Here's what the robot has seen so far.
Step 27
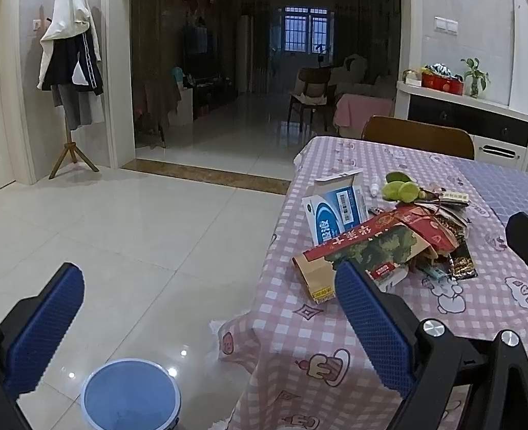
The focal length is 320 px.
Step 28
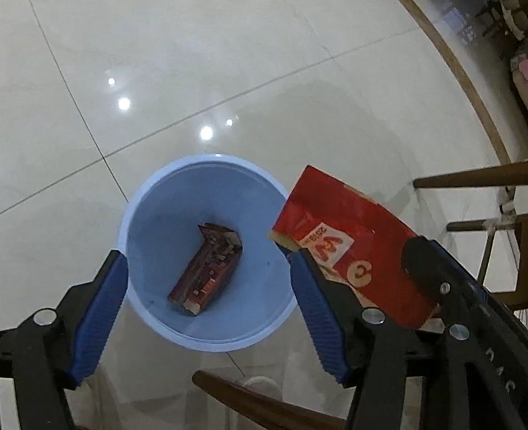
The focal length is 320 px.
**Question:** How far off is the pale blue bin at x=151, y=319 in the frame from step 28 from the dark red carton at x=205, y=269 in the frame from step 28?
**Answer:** 0.22 metres

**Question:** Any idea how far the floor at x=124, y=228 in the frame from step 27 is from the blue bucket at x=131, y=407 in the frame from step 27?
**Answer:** 1.18 metres

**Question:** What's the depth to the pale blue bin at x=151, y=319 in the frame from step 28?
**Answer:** 0.31 metres

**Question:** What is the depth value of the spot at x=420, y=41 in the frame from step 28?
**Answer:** 1.37 metres

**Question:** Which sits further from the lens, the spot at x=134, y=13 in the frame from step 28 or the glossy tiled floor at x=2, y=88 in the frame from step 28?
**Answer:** The spot at x=134, y=13 in the frame from step 28

